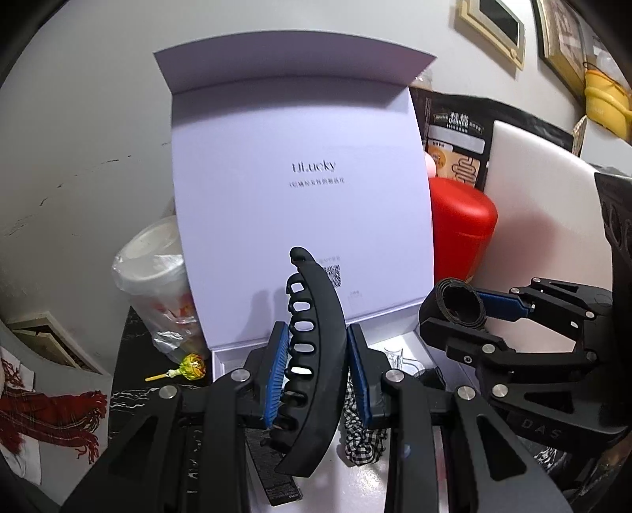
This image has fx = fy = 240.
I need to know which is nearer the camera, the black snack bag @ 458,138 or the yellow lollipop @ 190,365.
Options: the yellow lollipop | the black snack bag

the yellow lollipop

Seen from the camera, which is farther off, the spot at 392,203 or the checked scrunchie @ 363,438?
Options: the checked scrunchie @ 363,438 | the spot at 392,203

the spot at 392,203

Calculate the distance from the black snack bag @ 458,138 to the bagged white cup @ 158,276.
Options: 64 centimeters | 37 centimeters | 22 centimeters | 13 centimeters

37 centimeters

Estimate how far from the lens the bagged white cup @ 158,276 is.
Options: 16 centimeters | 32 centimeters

16 centimeters

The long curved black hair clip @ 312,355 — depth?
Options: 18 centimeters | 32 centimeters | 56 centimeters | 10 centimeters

10 centimeters

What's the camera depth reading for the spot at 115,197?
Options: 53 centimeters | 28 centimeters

28 centimeters

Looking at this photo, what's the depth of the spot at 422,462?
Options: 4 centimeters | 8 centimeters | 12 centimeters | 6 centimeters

4 centimeters

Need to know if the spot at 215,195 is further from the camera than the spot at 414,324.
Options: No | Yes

No

